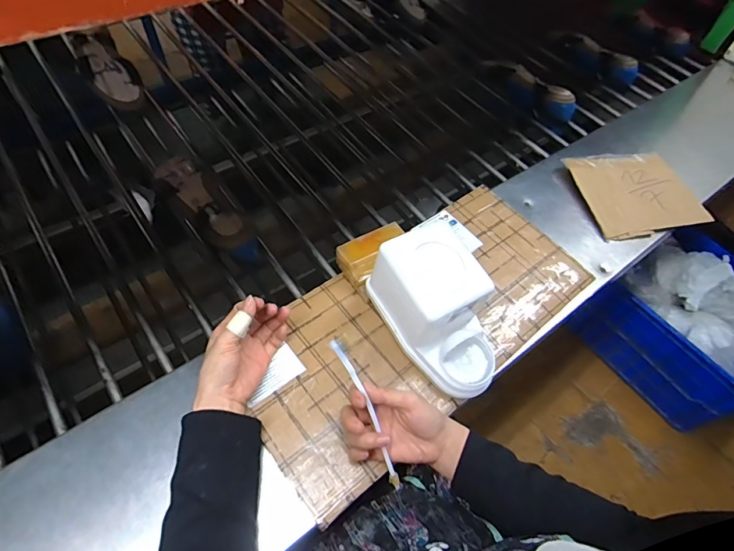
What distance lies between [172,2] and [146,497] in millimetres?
444

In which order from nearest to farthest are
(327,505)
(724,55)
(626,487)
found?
(327,505), (724,55), (626,487)

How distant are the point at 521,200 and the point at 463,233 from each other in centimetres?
14.3

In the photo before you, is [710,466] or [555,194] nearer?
[555,194]

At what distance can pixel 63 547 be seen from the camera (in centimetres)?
42.3

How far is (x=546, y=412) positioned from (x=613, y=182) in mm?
862

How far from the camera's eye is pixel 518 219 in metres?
0.681

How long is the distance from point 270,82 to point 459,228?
63.0 centimetres

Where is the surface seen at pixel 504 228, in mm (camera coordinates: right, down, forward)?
(219, -74, 667)

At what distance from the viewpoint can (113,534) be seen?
16.91 inches

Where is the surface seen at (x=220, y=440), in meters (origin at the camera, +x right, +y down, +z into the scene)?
(-0.143, 0.162, 0.430)

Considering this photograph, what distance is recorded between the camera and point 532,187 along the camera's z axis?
2.434ft

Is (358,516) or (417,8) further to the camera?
(417,8)

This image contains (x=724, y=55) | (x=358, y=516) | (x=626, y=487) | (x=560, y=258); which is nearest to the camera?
(x=358, y=516)

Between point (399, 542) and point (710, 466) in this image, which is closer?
point (399, 542)

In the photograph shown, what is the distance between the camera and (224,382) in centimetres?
45.6

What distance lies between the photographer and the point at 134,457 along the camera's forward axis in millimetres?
467

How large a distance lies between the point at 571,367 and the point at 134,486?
136.8 cm

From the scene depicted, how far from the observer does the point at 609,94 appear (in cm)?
103.8

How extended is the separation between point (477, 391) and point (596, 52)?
974 millimetres

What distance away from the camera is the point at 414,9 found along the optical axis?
3.636 ft

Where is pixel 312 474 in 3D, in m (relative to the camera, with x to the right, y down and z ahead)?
(-0.056, 0.210, 0.457)

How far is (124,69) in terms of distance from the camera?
0.851 meters
